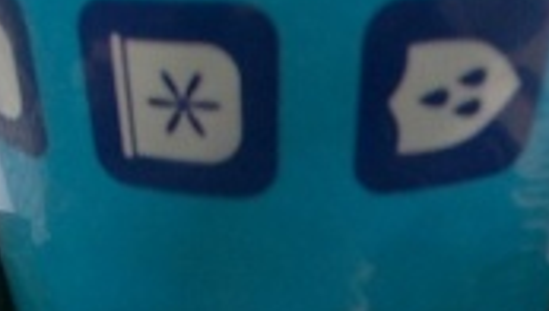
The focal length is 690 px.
**Question:** distance camera point (7, 125)
Options: 0.059 metres | 0.098 metres
**Answer:** 0.059 metres

**Question:** I want to know how far point (518, 226) is from the camera.
Options: 0.061 metres | 0.104 metres
**Answer:** 0.061 metres

**Question:** How far is point (518, 226) located from point (7, 125)?
Options: 0.083 metres | 0.013 metres | 0.045 metres | 0.024 metres
**Answer:** 0.045 metres

**Question:** From where this photo was taken, how far away is point (293, 242)?
Options: 0.031 metres | 0.055 metres | 0.098 metres | 0.176 metres
**Answer:** 0.055 metres

**Question:** Measure the straight-line distance from point (179, 293) to point (236, 42).
Options: 0.006 metres | 0.003 metres | 0.022 metres | 0.011 metres
**Answer:** 0.022 metres

**Question:** What distance is there between point (141, 293) and point (544, 42)?
Options: 0.037 metres | 0.075 metres
**Answer:** 0.037 metres

**Question:** Find out if point (179, 293) is farther than 0.04 metres from the camera
Options: No | Yes
**Answer:** Yes

**Question:** Let me know the depth of point (236, 42).
Options: 0.144 metres | 0.084 metres | 0.247 metres | 0.049 metres
**Answer:** 0.049 metres

